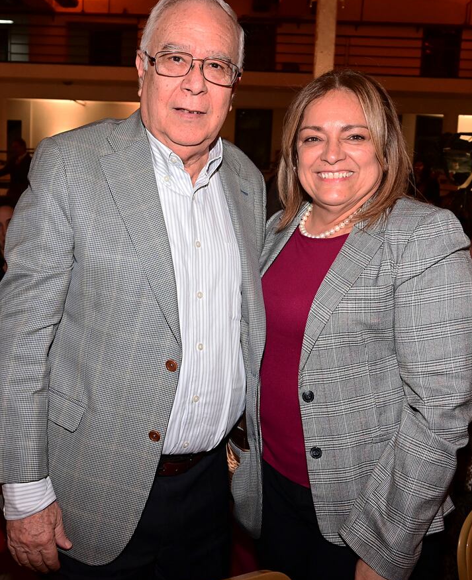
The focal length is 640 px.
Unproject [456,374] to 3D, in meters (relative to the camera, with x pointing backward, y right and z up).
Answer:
(-1.55, 0.53, -0.20)

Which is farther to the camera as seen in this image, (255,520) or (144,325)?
(255,520)

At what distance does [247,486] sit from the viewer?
193cm

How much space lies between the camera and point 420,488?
1.58 metres

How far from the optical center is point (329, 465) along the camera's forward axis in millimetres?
1716

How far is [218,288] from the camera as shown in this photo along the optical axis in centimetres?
174

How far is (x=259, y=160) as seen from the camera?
55.7ft

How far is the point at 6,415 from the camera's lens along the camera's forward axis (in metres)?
1.55

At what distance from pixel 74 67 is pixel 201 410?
1409cm

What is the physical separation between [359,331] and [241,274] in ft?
1.24

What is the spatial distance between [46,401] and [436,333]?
97 centimetres

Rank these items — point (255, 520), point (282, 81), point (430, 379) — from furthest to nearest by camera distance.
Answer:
point (282, 81) → point (255, 520) → point (430, 379)

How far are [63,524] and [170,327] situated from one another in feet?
1.98

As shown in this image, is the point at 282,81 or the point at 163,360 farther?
the point at 282,81

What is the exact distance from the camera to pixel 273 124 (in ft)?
53.7

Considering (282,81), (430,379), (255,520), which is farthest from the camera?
(282,81)

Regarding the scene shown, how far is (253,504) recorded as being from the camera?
193cm

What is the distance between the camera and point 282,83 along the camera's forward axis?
13.9 m

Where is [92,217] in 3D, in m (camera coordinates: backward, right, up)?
(-1.56, -0.35, 0.18)

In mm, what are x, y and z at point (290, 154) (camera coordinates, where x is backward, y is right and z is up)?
(-2017, 173, 426)

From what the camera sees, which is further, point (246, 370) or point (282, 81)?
point (282, 81)

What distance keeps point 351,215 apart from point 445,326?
1.45 ft

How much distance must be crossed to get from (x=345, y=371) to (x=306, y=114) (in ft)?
2.45
